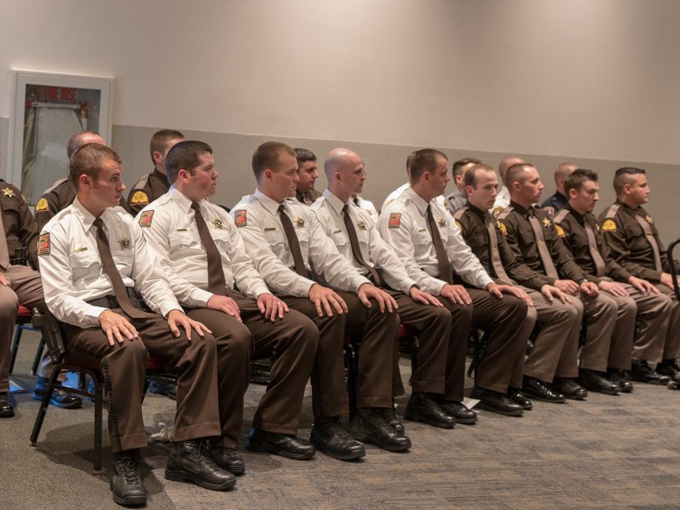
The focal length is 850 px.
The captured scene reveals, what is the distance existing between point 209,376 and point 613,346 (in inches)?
127

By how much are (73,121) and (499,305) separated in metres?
3.54

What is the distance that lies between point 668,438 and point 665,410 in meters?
0.66

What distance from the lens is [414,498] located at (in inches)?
130

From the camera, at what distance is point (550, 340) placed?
5.12m

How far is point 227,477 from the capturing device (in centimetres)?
325

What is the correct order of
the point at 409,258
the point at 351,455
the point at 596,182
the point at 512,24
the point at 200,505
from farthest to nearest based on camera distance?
the point at 512,24
the point at 596,182
the point at 409,258
the point at 351,455
the point at 200,505

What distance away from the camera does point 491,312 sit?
4.76m

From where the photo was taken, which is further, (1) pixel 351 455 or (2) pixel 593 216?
(2) pixel 593 216

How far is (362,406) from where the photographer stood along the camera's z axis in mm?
4070

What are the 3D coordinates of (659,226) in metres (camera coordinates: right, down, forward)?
(3.07, -0.28, 8.30)

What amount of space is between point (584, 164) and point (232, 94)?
342 centimetres

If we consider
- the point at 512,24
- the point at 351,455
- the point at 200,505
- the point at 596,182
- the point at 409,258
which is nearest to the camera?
the point at 200,505

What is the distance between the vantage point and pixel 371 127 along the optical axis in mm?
7264

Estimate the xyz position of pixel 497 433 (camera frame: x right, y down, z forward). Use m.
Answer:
(0.79, 0.90, 4.33)

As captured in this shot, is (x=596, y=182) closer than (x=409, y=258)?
No

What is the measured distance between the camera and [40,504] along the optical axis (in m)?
2.94

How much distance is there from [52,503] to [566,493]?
199 cm

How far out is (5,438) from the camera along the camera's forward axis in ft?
11.9

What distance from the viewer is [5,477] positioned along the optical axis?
3.18m

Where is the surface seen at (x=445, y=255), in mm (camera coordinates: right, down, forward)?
(600, 2, 4852)

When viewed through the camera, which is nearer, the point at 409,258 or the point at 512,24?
the point at 409,258

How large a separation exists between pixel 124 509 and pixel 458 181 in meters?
4.14
